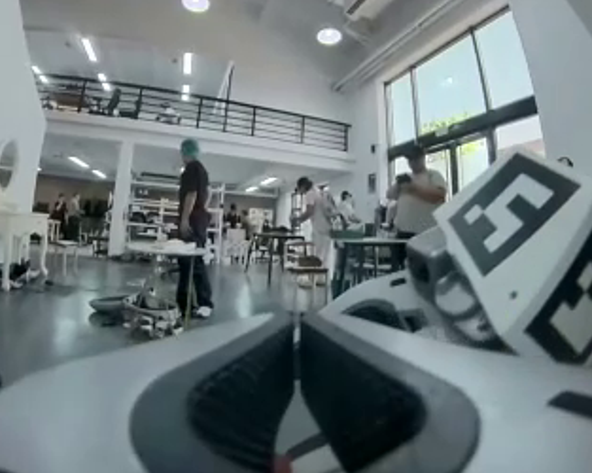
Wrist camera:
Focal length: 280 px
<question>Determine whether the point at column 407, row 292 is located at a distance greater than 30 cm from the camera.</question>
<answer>No</answer>
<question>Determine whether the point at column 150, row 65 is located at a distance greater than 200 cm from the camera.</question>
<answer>Yes</answer>
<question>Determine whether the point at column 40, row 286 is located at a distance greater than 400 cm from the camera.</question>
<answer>No</answer>
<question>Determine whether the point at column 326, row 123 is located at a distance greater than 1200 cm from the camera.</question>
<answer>No</answer>
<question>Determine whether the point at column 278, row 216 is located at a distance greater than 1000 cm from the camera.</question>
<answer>No</answer>
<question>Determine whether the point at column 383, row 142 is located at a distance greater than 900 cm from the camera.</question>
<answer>No</answer>
